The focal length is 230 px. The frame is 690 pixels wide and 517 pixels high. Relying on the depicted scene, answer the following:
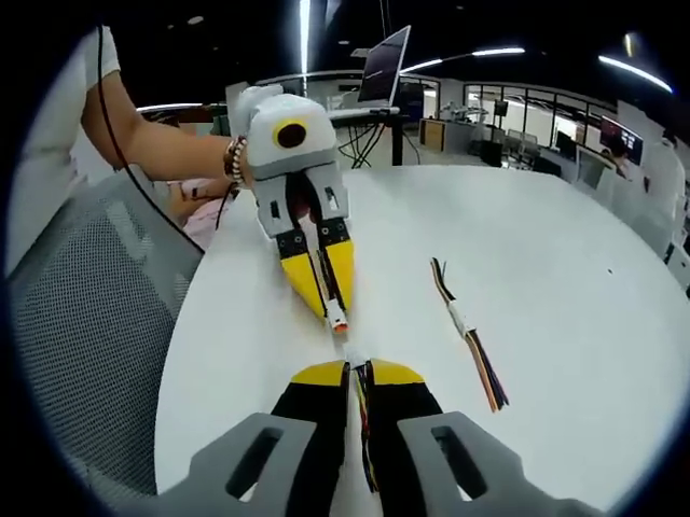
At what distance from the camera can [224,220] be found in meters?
0.352

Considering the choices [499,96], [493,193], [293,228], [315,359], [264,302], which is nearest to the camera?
[315,359]

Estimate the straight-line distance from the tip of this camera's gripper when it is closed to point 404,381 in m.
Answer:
0.046

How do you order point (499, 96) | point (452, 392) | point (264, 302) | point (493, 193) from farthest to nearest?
point (499, 96) → point (493, 193) → point (264, 302) → point (452, 392)

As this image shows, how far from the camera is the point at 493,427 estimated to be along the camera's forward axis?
0.321 feet

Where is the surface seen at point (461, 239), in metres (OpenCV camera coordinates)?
(0.138, -0.029, 0.267)

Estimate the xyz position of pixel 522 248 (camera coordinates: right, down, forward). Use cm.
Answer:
(22.8, -1.9, 24.7)

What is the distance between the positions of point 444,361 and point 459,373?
1.5cm

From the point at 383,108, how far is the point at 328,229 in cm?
43.4

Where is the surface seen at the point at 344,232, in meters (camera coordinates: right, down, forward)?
(-0.007, -0.023, 0.176)

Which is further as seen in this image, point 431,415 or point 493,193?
point 493,193

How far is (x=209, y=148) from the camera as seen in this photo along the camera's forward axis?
23.0 centimetres

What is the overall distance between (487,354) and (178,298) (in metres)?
0.329

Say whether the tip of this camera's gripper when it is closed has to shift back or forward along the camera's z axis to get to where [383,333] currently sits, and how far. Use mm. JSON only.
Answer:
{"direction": "forward", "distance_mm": 42}

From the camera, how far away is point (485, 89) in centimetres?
383.8

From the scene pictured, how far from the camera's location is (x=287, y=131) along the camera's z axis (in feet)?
0.481

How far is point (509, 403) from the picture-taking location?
0.108 metres

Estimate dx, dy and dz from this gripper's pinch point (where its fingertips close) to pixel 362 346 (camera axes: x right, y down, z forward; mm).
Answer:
(-5, 7, 34)

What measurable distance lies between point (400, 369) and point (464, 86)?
711.5 cm

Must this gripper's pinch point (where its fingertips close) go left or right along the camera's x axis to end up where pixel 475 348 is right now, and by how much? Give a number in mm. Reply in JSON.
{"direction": "right", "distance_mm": 80}

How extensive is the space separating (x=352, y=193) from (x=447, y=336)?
311mm

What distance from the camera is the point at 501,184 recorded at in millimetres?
462

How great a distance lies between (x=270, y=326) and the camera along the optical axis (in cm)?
17.7

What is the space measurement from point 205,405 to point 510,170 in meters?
0.904

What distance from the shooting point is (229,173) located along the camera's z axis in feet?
0.735

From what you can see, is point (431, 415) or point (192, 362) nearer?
point (431, 415)

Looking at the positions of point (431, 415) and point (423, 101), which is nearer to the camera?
point (431, 415)
